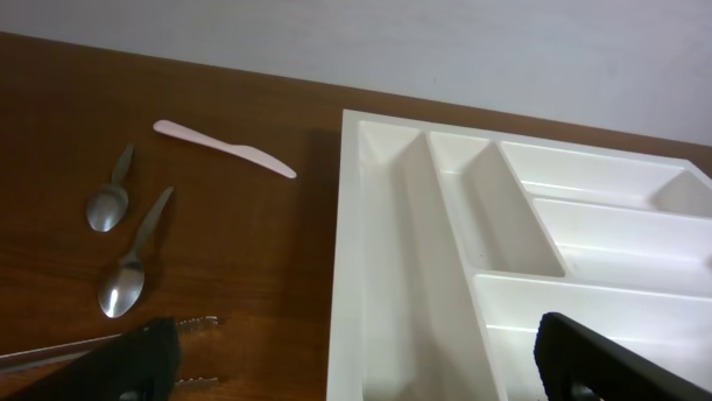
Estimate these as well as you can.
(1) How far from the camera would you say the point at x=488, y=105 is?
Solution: 61.6 cm
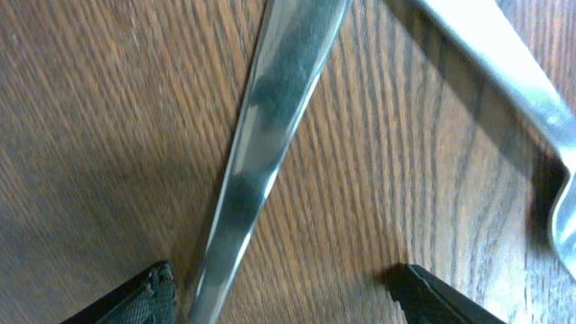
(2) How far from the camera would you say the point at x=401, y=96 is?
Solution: 8.0 cm
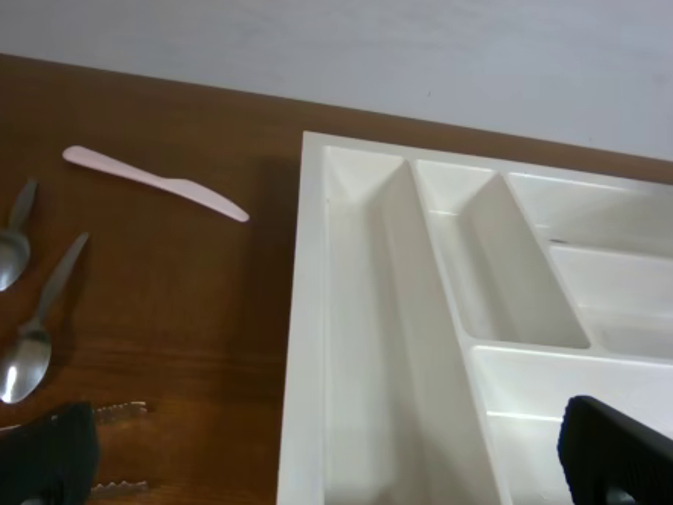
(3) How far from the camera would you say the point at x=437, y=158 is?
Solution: 42.4 cm
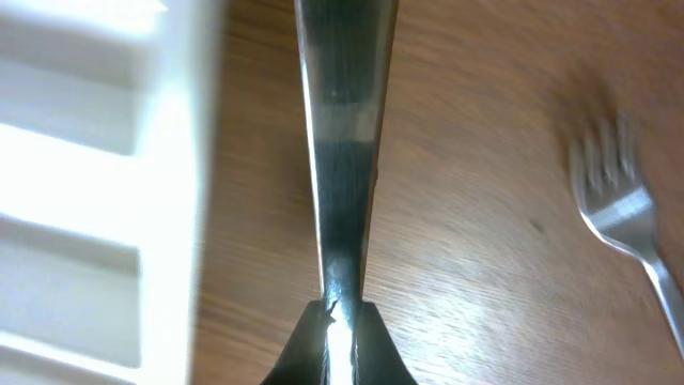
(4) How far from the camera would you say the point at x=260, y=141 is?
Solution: 16.3 cm
